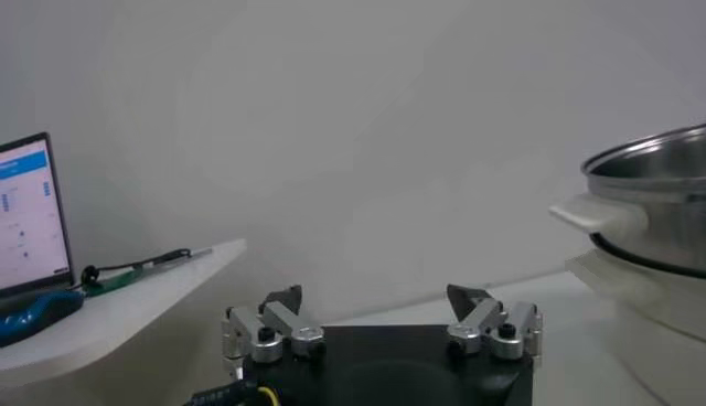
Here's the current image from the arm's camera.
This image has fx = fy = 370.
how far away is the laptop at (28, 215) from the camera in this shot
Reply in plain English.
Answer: The depth at the laptop at (28, 215) is 60.8 cm.
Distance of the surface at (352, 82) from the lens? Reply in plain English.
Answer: The surface at (352, 82) sits 61.9 cm from the camera.
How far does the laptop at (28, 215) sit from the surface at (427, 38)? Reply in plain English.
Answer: A string stretched from the surface at (427, 38) to the laptop at (28, 215) would measure 73.1 cm.
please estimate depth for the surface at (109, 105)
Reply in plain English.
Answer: The surface at (109, 105) has a depth from the camera of 66.7 cm.
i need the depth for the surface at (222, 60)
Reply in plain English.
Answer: The depth at the surface at (222, 60) is 63.2 cm.
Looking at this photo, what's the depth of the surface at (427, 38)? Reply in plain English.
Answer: In this image, the depth of the surface at (427, 38) is roughly 59.4 cm.
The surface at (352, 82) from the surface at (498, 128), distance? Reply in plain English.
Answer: The actual distance between the surface at (352, 82) and the surface at (498, 128) is close to 25.7 cm.
